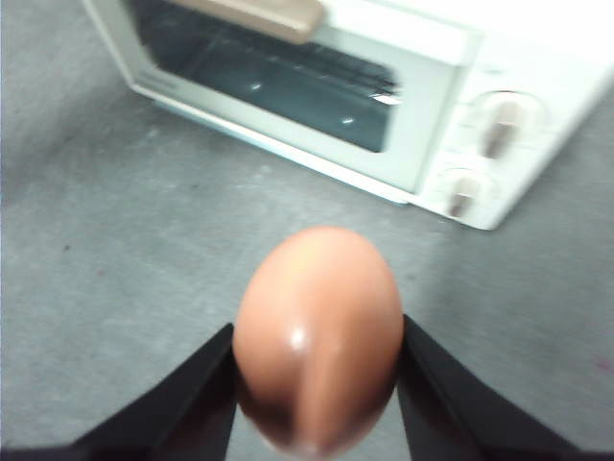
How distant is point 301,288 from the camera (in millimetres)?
98

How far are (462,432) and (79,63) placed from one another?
0.55m

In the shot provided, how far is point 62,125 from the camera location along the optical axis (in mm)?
447

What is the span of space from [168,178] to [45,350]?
177mm

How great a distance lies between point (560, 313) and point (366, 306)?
31.7 centimetres

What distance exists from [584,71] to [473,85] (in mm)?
53

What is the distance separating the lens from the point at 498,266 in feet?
1.21

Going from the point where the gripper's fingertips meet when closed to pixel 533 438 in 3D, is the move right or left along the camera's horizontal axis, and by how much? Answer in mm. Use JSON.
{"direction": "right", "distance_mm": 33}

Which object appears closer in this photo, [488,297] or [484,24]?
[484,24]

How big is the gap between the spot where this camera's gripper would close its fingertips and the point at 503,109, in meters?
0.18

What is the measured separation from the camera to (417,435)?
9.6 centimetres

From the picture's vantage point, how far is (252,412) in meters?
0.10

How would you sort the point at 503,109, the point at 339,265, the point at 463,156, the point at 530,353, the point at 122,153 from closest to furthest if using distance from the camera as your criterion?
1. the point at 339,265
2. the point at 503,109
3. the point at 463,156
4. the point at 530,353
5. the point at 122,153

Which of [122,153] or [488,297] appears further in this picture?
[122,153]

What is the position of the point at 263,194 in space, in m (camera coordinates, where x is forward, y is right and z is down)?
(0.406, -0.048, -0.033)

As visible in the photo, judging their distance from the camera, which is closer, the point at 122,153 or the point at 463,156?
the point at 463,156

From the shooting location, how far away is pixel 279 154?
40.6 cm

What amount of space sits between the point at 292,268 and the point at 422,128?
0.708 feet

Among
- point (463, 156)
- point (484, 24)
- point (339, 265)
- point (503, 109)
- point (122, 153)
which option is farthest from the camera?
point (122, 153)

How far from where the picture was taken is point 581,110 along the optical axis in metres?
0.22

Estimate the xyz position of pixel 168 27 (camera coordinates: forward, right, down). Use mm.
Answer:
(400, -135, -186)

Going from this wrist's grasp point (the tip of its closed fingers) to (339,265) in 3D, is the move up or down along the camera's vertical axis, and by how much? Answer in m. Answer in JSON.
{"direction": "up", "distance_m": 0.021}

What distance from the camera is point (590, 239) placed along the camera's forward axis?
377 millimetres

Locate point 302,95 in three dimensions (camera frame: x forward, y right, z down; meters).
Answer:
(0.429, -0.012, -0.132)

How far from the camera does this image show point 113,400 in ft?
1.08

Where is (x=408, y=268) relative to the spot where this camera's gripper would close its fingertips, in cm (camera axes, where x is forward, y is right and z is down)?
(24.7, 7.9, 0.4)

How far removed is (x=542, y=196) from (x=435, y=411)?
0.37 meters
